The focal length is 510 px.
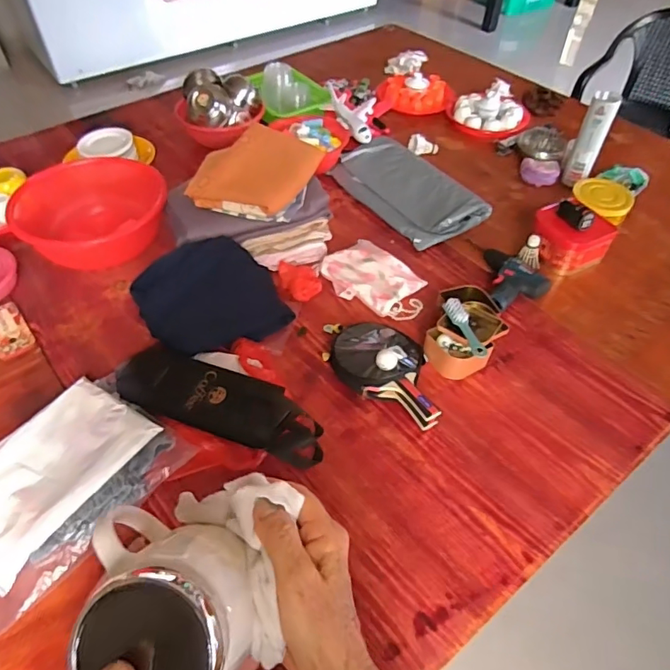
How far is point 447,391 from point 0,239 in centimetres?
112.9

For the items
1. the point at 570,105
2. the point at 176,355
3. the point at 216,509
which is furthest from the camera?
the point at 570,105

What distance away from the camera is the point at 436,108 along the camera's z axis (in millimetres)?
1698

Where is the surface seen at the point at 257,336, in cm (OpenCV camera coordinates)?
(-15.8, 0.4, 103.3)

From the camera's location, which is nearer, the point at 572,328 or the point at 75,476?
the point at 75,476

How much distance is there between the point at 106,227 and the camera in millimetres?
1274

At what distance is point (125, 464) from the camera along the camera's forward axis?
79.1 cm

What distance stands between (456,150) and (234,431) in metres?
1.14

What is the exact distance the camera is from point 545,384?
98.9cm

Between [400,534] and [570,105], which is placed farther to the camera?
[570,105]

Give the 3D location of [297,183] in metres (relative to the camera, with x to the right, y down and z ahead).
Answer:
(-0.083, -0.336, 1.154)

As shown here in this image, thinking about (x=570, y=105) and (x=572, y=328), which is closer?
(x=572, y=328)

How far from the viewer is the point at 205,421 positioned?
85.1 centimetres

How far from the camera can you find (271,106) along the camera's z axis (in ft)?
5.41

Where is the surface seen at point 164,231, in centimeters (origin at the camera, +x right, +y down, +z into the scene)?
(-40.9, -24.7, 122.8)

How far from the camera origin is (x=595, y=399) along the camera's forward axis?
978mm

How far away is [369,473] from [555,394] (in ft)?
1.31

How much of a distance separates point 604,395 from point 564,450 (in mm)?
158

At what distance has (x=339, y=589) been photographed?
0.974ft

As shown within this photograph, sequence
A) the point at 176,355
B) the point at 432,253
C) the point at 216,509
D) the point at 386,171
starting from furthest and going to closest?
the point at 386,171, the point at 432,253, the point at 176,355, the point at 216,509

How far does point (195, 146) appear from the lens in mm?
1609

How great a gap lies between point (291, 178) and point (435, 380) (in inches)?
21.64

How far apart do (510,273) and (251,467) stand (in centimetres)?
71.4
